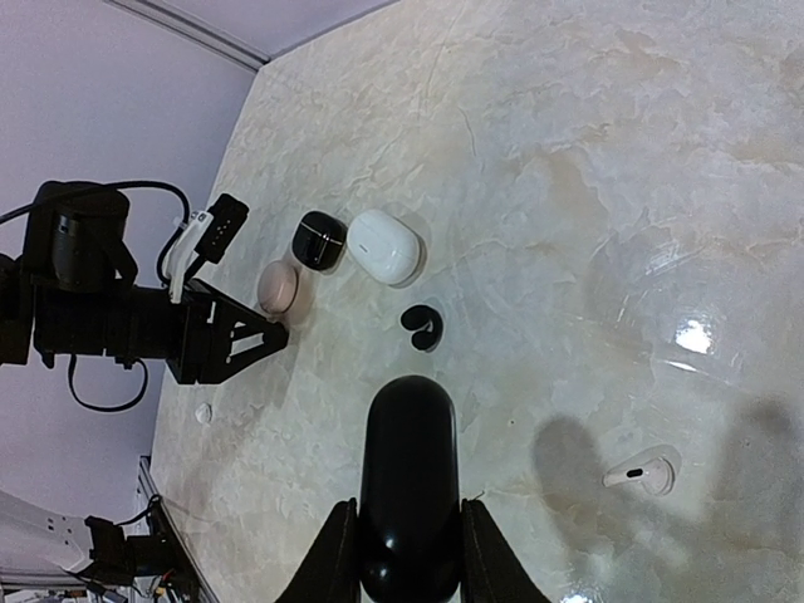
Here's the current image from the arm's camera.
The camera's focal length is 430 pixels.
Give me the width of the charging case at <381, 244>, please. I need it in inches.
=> Around 1.5in across.
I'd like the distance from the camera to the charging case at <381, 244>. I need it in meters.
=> Its depth is about 0.276m.
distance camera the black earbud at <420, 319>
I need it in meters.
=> Somewhere near 0.260m.
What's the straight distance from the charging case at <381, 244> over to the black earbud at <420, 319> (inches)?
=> Around 2.2in, point to point.
